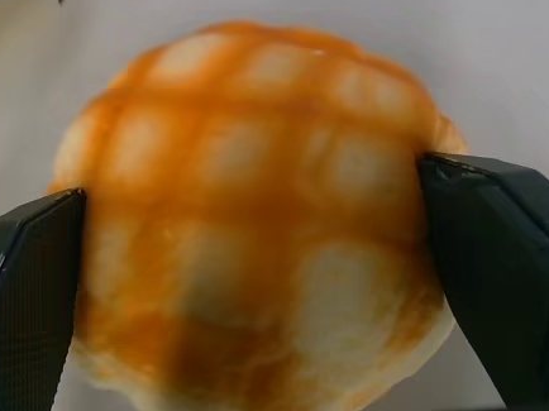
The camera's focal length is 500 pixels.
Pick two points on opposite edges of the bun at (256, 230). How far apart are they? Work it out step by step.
Real size ≈ 6.1 cm
Edges: (83, 258), (422, 205)
Size in the image = sqrt((422 - 83)^2 + (258 - 205)^2) = 343 px
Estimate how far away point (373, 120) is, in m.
0.09
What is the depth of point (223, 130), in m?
0.09
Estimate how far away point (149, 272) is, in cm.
8.2
